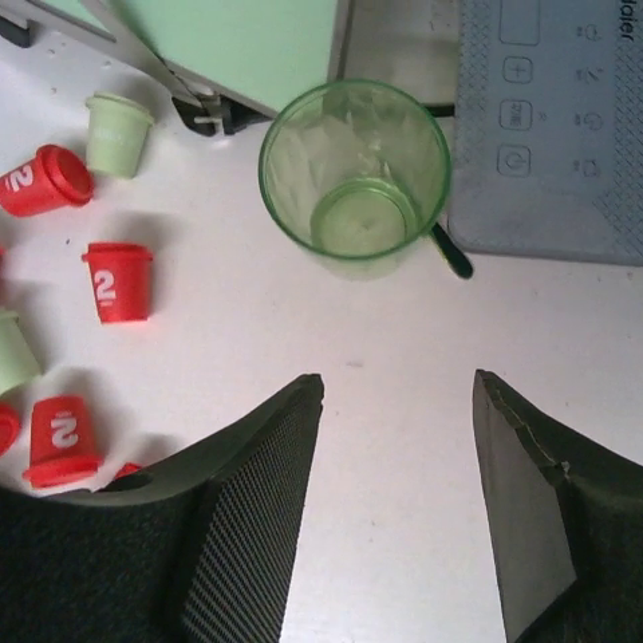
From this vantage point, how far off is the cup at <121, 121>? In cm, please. 29.5
